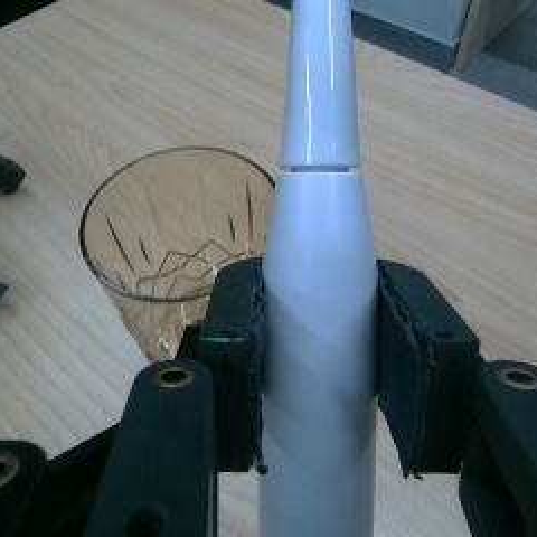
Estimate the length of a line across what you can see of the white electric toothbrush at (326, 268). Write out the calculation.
Real span ≈ 2.1 cm
Opposite edges: (262, 268), (374, 269)
Span in the image = √((374 − 262)² + (269 − 268)²) = 112 px
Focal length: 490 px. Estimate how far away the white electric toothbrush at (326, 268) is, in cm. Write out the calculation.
Distance = focal length × real span ÷ span in the image = 490 × 2.1 ÷ 112 = 9.2 cm
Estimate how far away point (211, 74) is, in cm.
40.4
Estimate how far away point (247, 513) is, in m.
0.21
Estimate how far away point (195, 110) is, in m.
0.38
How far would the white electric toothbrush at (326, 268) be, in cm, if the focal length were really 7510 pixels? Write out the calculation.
Distance = focal length × real span ÷ span in the image = 7510 × 2.1 ÷ 112 = 140.8 cm
